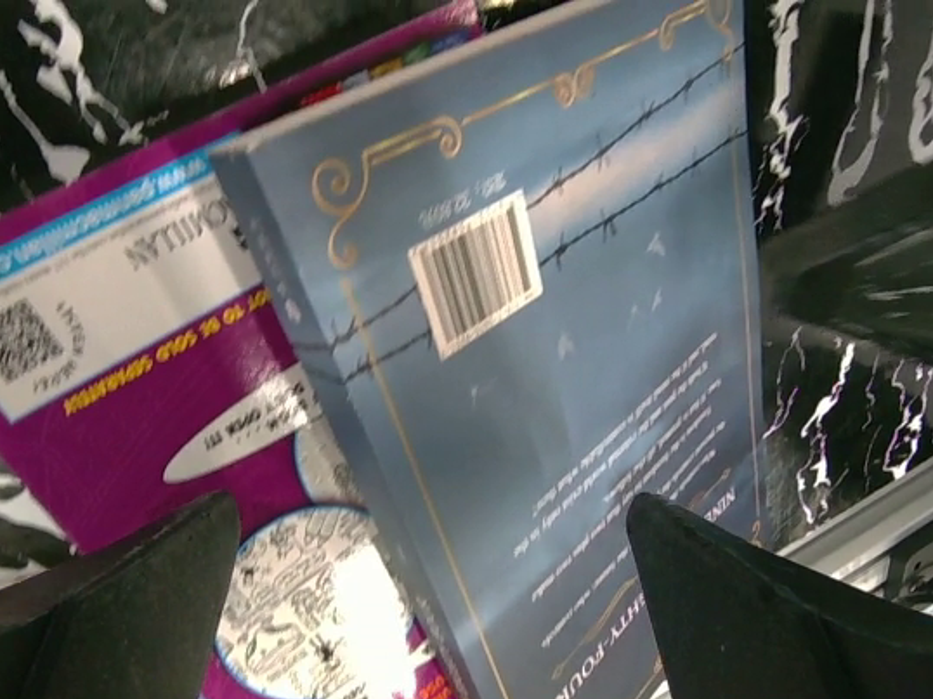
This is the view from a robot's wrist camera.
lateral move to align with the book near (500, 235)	1.2 cm to the right
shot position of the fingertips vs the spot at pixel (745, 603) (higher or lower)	higher
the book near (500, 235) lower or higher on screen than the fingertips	higher
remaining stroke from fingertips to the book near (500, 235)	3.5 cm
